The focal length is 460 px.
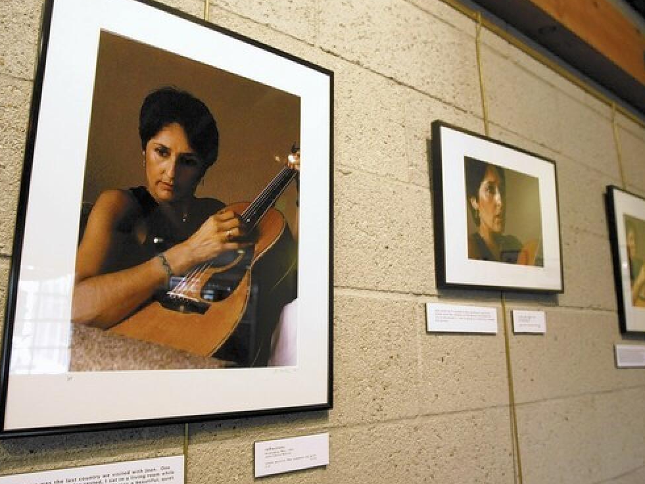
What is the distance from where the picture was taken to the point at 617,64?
1890 mm

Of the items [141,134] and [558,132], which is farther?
[558,132]

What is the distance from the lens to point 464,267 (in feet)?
4.07

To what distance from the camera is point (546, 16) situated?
1.61 metres

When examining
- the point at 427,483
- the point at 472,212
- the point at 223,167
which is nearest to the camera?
the point at 223,167

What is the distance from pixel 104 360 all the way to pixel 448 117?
1.10 metres

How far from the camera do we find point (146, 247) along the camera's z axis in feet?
2.55

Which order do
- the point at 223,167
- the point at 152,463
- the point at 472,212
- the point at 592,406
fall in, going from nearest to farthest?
the point at 152,463 < the point at 223,167 < the point at 472,212 < the point at 592,406

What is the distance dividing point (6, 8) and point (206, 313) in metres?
0.59

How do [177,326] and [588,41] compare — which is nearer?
[177,326]

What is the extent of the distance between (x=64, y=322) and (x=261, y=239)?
14.5 inches

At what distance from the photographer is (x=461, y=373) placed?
1.20 metres

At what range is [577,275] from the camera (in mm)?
1654

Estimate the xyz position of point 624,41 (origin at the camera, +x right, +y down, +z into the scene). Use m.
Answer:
(1.30, -0.86, 1.99)

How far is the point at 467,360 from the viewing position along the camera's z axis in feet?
4.00

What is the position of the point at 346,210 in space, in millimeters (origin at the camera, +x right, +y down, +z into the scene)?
(55, -74, 1066)

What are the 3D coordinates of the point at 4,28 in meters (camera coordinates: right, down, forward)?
(-0.50, -0.34, 0.73)

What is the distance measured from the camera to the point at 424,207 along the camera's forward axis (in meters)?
1.22

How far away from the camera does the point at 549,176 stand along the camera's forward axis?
1.58m

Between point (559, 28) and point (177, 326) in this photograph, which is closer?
point (177, 326)

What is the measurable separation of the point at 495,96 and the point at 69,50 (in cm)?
126

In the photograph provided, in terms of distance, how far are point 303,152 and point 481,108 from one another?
29.6 inches

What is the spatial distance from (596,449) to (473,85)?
1.27 m
